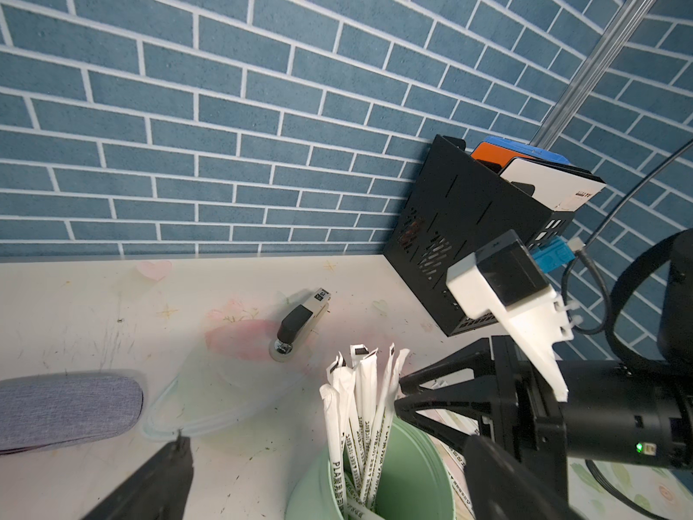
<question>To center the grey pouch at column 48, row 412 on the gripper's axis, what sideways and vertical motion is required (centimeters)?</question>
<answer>left 28.3cm, down 15.8cm</answer>
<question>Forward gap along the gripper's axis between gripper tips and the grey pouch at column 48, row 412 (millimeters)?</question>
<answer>about 144mm</answer>
